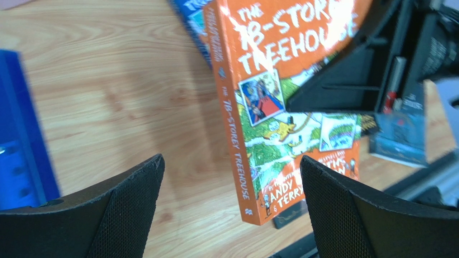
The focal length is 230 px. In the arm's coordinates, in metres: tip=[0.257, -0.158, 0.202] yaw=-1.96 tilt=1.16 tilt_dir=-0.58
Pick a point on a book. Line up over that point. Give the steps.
Book: pixel (274, 41)
Spot straight below the gripper: (176, 175)
Error right in the image ≈ 0.030 m
Error up in the image ≈ 0.089 m
Image right, in the arm's axes = (cos(yaw), sin(yaw)) = (cos(-1.96), sin(-1.96)) = (-0.379, -0.925)
Image up, in the arm's axes = (-sin(yaw), cos(yaw)) = (0.925, -0.379)
Move = error right × image right + error up × image up = 0.030 × (-0.379, -0.925) + 0.089 × (0.925, -0.379) = (0.071, -0.061) m
New position = tip + move = (0.257, -0.158) + (0.071, -0.061) = (0.328, -0.219) m
Distance to move = √(0.071² + (-0.061)²) = 0.094 m
Lined up before moving (within 0.02 m)? 0.094 ≥ 0.02, so no
